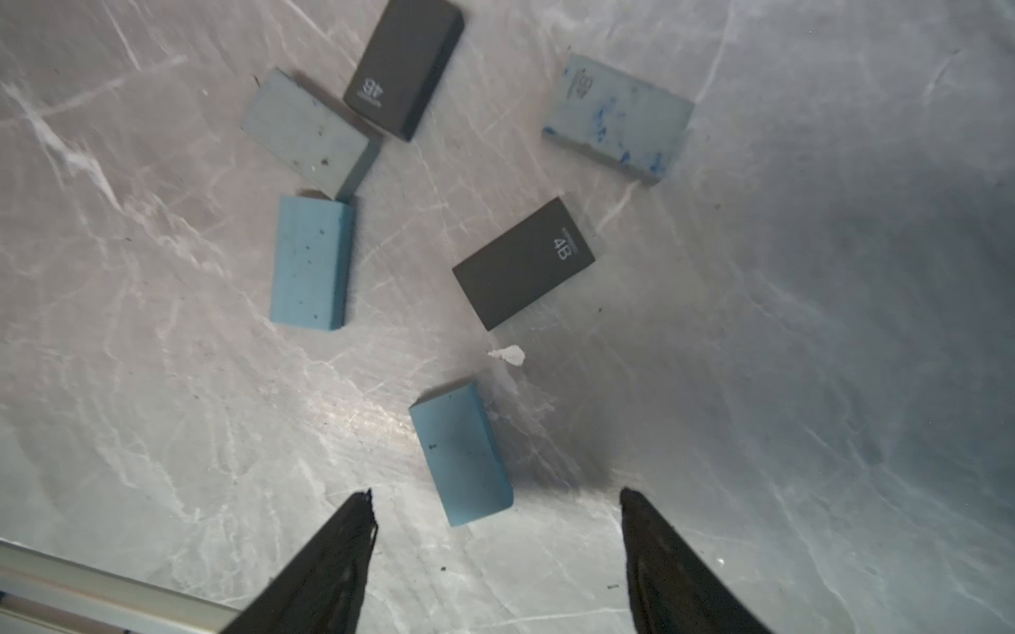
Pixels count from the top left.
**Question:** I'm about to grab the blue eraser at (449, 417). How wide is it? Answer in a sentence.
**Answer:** I'd say 1.0 in.

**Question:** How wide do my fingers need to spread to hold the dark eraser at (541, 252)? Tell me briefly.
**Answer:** Maybe 1.0 in.

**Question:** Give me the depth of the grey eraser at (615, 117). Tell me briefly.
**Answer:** Estimated at 4.7 in.

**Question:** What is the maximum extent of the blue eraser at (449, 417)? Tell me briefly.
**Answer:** 1.7 in.

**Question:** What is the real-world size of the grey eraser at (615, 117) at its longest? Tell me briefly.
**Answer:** Around 1.7 in long.

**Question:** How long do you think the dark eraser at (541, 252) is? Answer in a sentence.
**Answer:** I'd put the dark eraser at (541, 252) at 1.7 in.

